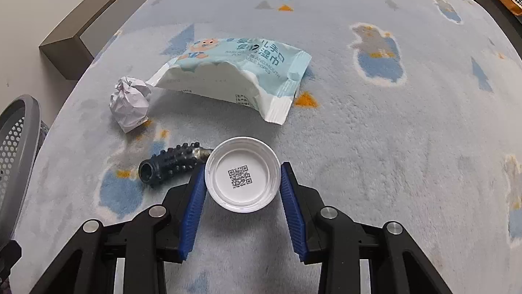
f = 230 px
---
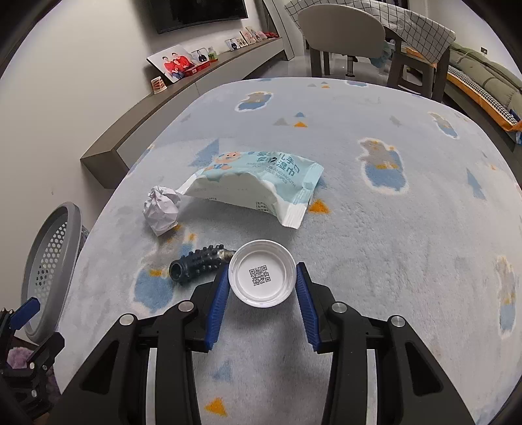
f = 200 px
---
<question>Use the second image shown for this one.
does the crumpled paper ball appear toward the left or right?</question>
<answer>left</answer>
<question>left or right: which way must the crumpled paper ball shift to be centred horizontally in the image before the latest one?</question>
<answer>right</answer>
